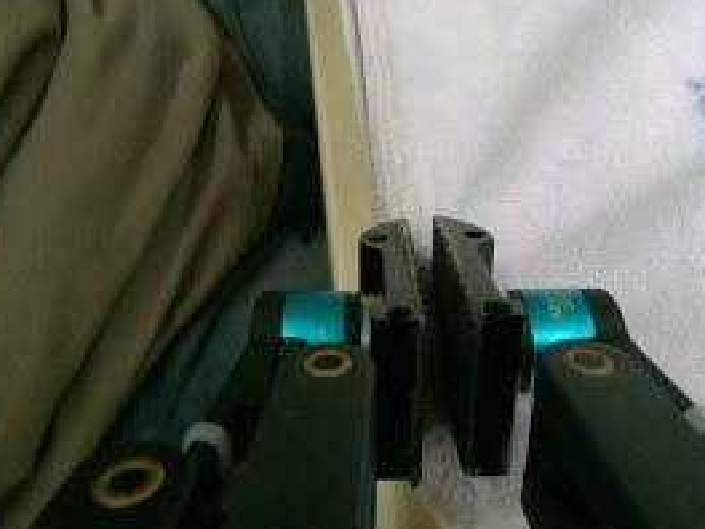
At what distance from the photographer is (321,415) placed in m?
0.06

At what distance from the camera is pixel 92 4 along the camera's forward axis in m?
0.22

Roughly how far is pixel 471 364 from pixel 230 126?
192 millimetres

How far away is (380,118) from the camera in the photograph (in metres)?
0.17

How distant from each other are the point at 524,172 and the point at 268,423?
0.410 ft

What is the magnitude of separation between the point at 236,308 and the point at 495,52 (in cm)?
13.6

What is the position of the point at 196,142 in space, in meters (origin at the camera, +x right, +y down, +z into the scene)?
(-0.063, -0.049, 0.235)

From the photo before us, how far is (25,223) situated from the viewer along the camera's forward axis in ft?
0.63

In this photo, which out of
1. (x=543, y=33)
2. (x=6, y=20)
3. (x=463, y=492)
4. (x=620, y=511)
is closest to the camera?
(x=620, y=511)

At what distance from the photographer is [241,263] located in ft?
0.82

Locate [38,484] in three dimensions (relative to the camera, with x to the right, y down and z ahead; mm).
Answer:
(-108, 76, 201)

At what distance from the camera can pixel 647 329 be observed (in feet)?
0.45

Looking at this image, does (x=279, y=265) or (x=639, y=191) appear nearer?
(x=639, y=191)

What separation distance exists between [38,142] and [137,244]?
0.154 feet

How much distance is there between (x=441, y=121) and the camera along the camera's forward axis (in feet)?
0.56

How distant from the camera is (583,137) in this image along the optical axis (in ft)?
0.54

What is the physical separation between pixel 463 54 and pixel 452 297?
0.365 ft

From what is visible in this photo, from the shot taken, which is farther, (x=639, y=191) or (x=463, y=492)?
(x=639, y=191)

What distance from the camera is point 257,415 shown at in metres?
0.08

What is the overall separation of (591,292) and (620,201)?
7.9 centimetres

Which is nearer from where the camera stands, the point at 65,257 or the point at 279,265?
the point at 65,257

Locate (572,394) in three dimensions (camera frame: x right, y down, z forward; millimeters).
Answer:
(25, 15, 66)

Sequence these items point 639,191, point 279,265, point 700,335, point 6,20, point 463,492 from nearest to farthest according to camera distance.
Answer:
point 463,492
point 700,335
point 639,191
point 6,20
point 279,265
